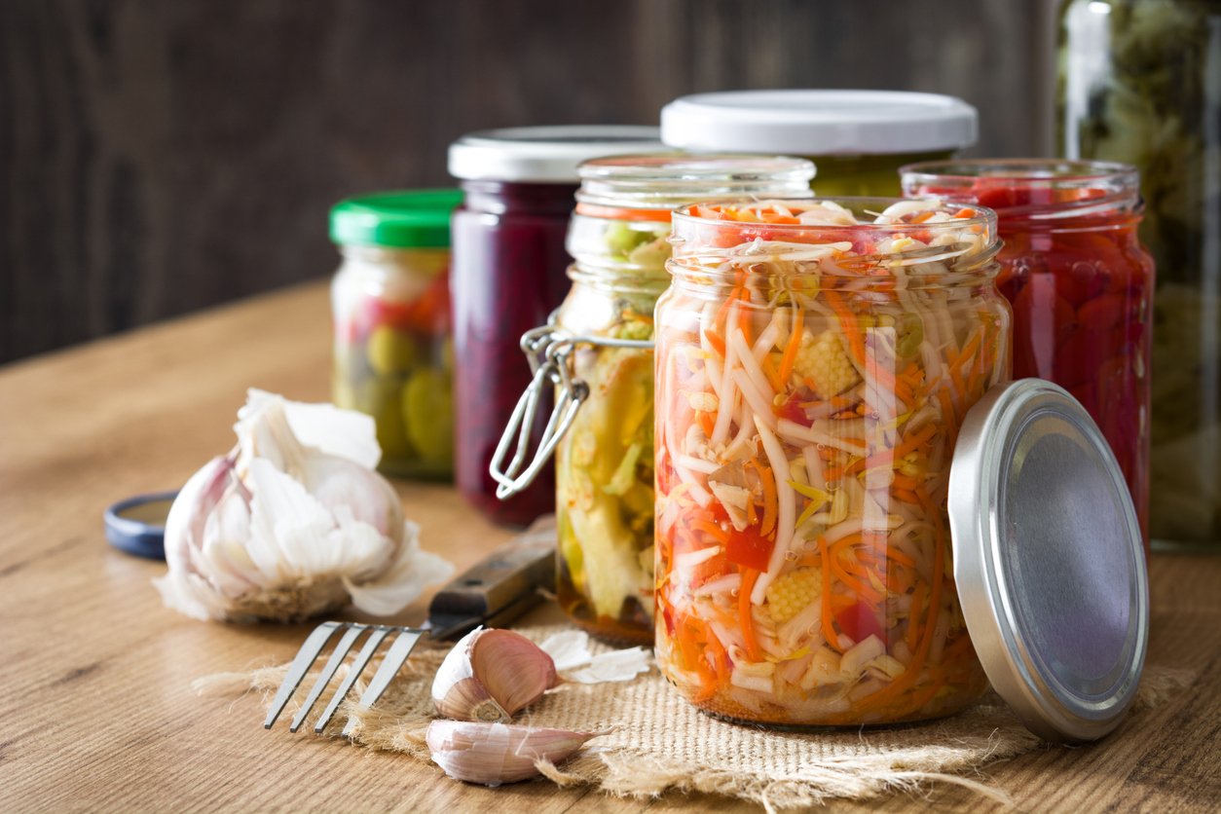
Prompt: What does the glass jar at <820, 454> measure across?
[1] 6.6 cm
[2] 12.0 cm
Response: [1]

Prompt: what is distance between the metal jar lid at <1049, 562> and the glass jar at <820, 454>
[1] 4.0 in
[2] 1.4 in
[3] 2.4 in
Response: [3]

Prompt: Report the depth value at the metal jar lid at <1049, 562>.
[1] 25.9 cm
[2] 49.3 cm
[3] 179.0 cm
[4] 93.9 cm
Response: [2]

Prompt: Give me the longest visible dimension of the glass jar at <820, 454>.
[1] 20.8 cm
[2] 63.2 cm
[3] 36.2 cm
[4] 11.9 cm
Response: [4]

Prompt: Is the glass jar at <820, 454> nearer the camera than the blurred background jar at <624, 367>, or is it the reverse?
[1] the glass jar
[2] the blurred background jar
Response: [1]

